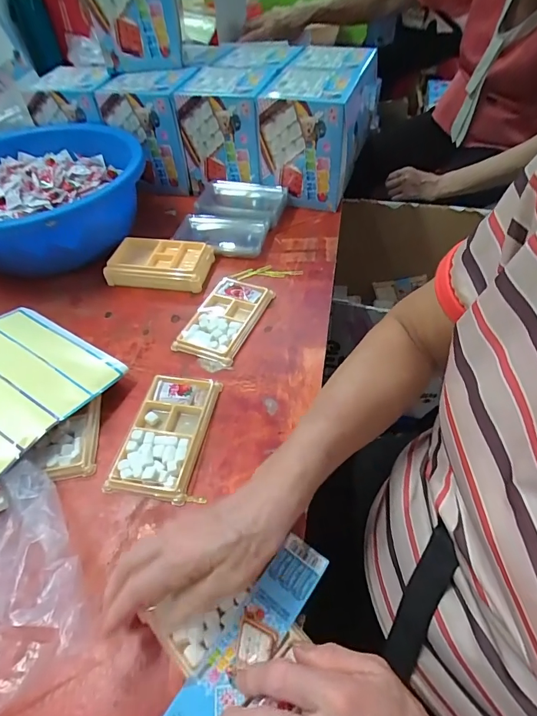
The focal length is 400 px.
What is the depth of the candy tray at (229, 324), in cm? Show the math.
Edges: (262, 286), (208, 370)
True size ~ 12.8 cm
Size in pixels = sqrt((262 - 208)**2 + (370 - 286)**2) = 100 px
Depth = focal length * true size / size in pixels = 400 * 12.8 / 100 = 51.2 cm
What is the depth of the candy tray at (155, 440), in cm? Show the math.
Edges: (181, 377), (146, 496)
True size ~ 12.6 cm
Size in pixels = sqrt((181 - 146)**2 + (496 - 377)**2) = 124 px
Depth = focal length * true size / size in pixels = 400 * 12.6 / 124 = 40.6 cm
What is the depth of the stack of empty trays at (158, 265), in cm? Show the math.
Edges: (107, 261), (210, 269)
True size ~ 14.9 cm
Size in pixels = sqrt((210 - 107)**2 + (269 - 261)**2) = 103 px
Depth = focal length * true size / size in pixels = 400 * 14.9 / 103 = 57.9 cm
